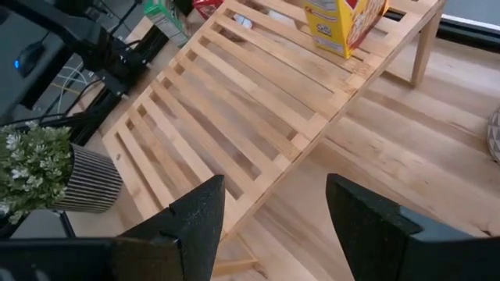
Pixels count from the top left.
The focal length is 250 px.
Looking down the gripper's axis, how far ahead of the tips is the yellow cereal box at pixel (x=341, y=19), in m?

0.139 m along the approach axis.

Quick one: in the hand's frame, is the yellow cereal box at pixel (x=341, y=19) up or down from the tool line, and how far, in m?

Move 0.077 m up.

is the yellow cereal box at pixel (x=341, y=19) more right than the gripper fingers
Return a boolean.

true

